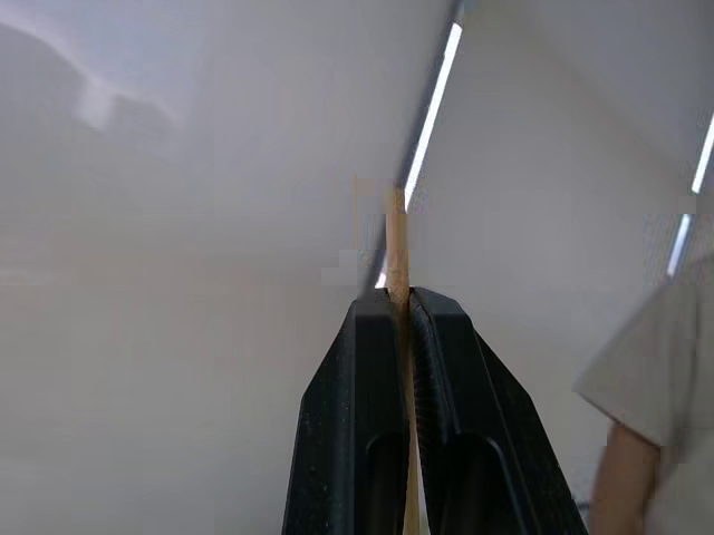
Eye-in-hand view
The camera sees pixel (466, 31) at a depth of 76.4 centimeters.
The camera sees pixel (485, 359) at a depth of 7.3 centimeters.
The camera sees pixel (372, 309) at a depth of 8.2 centimeters.
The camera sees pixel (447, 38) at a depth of 75.4 centimeters.
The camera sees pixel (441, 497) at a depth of 6.5 centimeters.
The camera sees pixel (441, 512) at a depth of 6.5 centimeters.
